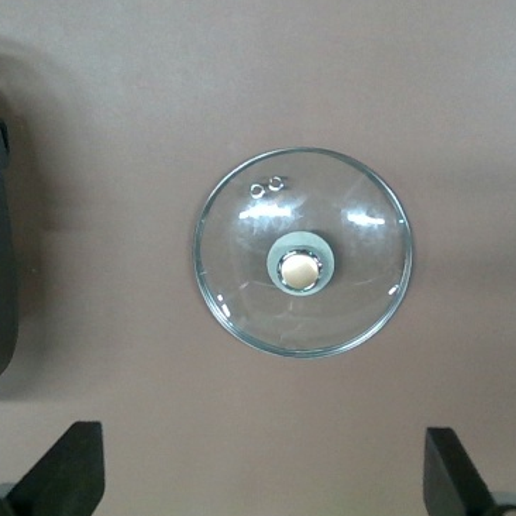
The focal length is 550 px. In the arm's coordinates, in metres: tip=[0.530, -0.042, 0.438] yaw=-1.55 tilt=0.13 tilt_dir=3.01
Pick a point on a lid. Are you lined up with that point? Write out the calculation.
Lid: pixel (302, 237)
Spot straight below the gripper: (297, 220)
Error right in the picture ≈ 0.006 m
Error up in the picture ≈ -0.013 m
Picture right, in the arm's axes = (cos(yaw), sin(yaw)) = (cos(-1.55), sin(-1.55)) = (0.021, -1.000)
Picture up, in the arm's axes = (-sin(yaw), cos(yaw)) = (1.000, 0.021)
Move = error right × picture right + error up × picture up = 0.006 × (0.021, -1.000) + (-0.013) × (1.000, 0.021) = (-0.013, -0.006) m
New position = tip + move = (0.530, -0.042) + (-0.013, -0.006) = (0.517, -0.048) m
Length of the move = √((-0.013)² + (-0.006)²) = 0.014 m
Lined up (within 0.02 m)? 0.014 < 0.02, so yes
